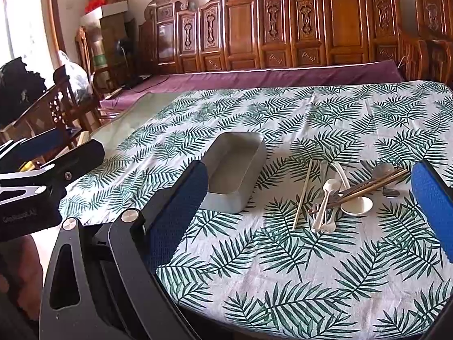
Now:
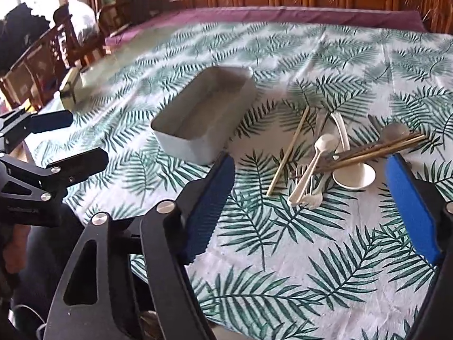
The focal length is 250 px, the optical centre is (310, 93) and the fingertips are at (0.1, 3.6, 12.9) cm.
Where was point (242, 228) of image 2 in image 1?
[278, 255]
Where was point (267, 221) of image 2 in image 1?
[296, 247]
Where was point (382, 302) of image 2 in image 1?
[394, 290]
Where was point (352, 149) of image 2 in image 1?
[351, 188]
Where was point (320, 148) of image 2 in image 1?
[328, 190]
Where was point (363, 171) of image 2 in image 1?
[362, 202]
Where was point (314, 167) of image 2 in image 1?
[326, 204]
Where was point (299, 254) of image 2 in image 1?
[325, 267]
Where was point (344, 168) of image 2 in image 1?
[348, 201]
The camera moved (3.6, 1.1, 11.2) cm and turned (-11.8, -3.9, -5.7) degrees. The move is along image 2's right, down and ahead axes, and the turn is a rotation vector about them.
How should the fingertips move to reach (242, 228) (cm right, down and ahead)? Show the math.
Same point in image 1: (278, 255)
Lens distortion: noticeable, but triangulation still works here
Without the rotation = (278, 255) rotated by (11.8, 3.9, 5.7) degrees = (286, 186)
Parallax in x = 286 - 242 = 44 px
Pixels from centre = 286 - 310 = -24 px
Depth = (focal length * move right - pixels from centre * move ahead) / parallax = (250 * 3.6 - (-24) * 11.2) / 44 = (900 - (-268.8)) / 44 = 1168.8 / 44 = 26.6 cm
Right of the camera: about -8.3 cm
Down from the camera: about 16.4 cm
From the fingertips = (right, down, depth) - fingertips = (-8.3, 16.4, 26.6) - (0.1, 3.6, 12.9) = (-8.4, 12.8, 13.7) cm
If I closed now, would that point be between the fingertips? no
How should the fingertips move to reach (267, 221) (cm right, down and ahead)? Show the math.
Same point in image 1: (296, 247)
Lens distortion: too large to triangulate
Estimated depth: about 27.3 cm
Right of the camera: about -5.3 cm
Down from the camera: about 15.5 cm
From the fingertips = (right, down, depth) - fingertips = (-5.3, 15.5, 27.3) - (0.1, 3.6, 12.9) = (-5.4, 11.9, 14.4) cm
If I closed now, would that point be between the fingertips? no
